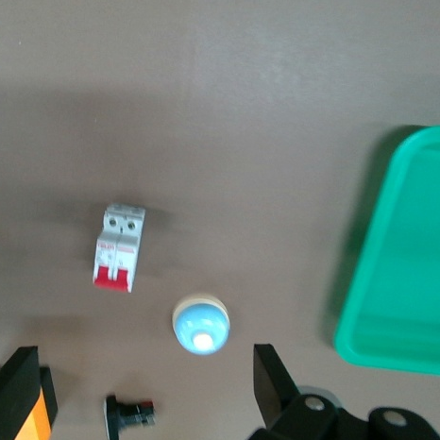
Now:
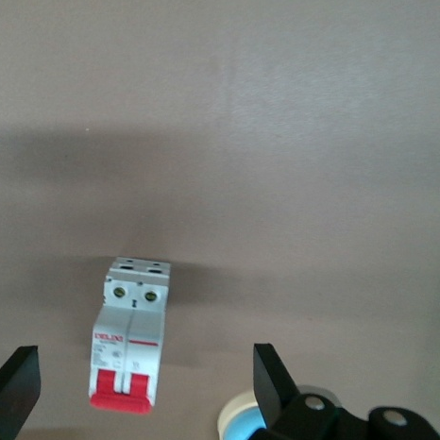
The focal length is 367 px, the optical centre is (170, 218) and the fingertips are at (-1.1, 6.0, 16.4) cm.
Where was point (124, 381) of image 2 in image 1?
[113, 273]
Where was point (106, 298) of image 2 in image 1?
[104, 226]
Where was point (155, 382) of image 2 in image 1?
[132, 277]
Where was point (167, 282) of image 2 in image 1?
[142, 218]
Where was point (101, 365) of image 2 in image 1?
[100, 263]
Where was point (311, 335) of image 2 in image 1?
[234, 261]
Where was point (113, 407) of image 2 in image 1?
[107, 287]
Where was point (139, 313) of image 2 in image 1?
[124, 235]
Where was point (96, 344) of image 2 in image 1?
[98, 250]
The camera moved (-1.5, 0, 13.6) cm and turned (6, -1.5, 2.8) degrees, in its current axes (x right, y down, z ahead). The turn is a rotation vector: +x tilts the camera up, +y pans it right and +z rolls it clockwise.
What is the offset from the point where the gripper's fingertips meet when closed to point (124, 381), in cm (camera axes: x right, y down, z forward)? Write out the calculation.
In image 1: (113, 273)
Lens distortion: small
With the camera's turn undone = (113, 273) rotated by (-6, 1.5, -2.8) degrees = (125, 315)
Disparity in y = 315 − 381 = -66 px
Pixels from centre = 315 − 218 = 97 px
Depth = (focal length × move down − pixels from centre × move ahead) / disparity = (367 × 0 − 97 × 13.6) / (-66) = (0 − 1319.2) / (-66) = -1319.2 / (-66) = 20.0 cm
Right of the camera = (x − centre x) × depth / focal length = (124 − 170) × 20.0 / 367 = -2.5 cm
Down from the camera = (y − centre y) × depth / focal length = (381 − 218) × 20.0 / 367 = 8.9 cm
From the fingertips = (right, down, depth) − fingertips = (-2.5, 8.9, 20.0) − (-1.1, 6.0, 16.4) = (-1.4, 2.9, 3.6) cm
Is that point where the fingertips would close? no
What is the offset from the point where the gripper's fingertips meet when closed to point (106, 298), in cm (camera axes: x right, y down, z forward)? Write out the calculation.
In image 1: (104, 226)
Lens distortion: small, but the parallax is too slight for a reliable depth
Estimated depth ≈ 21.0 cm
Right of the camera = (x − centre x) × depth / focal length = (106 − 170) × 21.0 / 367 = -3.7 cm
Down from the camera = (y − centre y) × depth / focal length = (298 − 218) × 21.0 / 367 = 4.6 cm
From the fingertips = (right, down, depth) − fingertips = (-3.7, 4.6, 21.0) − (-1.1, 6.0, 16.4) = (-2.6, -1.4, 4.6) cm
Is that point where the fingertips would close? no
